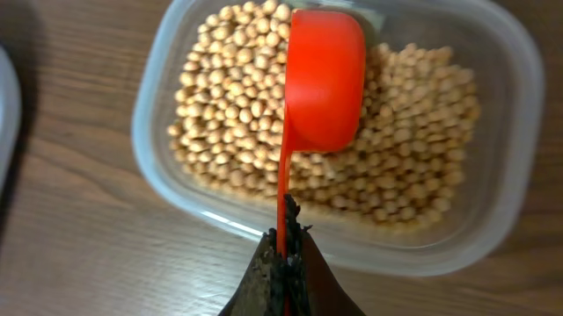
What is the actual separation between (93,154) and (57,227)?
0.059 m

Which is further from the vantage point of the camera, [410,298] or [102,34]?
[102,34]

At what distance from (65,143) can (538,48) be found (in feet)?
1.090

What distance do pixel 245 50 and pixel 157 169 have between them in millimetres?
68

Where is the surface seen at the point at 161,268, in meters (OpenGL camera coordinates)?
(-0.080, -0.076, -0.194)

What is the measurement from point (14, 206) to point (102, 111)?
0.320 ft

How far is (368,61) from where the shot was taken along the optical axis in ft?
0.460

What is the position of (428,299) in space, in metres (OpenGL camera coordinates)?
(0.092, -0.088, -0.173)

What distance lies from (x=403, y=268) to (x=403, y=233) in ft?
0.074

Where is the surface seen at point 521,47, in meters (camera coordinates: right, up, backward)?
(0.095, 0.043, -0.111)

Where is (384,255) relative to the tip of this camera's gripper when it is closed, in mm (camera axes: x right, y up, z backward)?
(43, -5, -19)

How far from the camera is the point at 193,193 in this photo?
125 mm

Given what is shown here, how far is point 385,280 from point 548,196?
0.364 ft

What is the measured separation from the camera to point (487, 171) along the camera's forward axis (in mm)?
116

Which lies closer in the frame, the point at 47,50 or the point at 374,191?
the point at 374,191

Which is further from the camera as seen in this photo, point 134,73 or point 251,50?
point 134,73

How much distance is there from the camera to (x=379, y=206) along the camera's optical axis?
140 mm

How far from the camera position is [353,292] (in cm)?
17.9

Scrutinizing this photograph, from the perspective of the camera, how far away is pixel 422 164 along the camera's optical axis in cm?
13.5

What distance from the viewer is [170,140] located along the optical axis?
0.441 ft

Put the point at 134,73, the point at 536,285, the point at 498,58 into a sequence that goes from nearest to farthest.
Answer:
the point at 498,58
the point at 536,285
the point at 134,73

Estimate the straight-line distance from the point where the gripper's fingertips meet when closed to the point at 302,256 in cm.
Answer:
2.6

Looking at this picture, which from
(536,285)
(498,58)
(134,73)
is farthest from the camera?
(134,73)

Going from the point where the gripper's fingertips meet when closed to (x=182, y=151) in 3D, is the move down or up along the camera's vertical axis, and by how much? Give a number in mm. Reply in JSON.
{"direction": "up", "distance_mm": 37}

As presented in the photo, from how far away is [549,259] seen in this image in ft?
0.552

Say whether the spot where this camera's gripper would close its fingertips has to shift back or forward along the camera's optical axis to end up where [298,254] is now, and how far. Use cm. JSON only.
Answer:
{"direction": "back", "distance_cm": 2.0}

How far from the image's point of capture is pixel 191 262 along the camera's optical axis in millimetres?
191
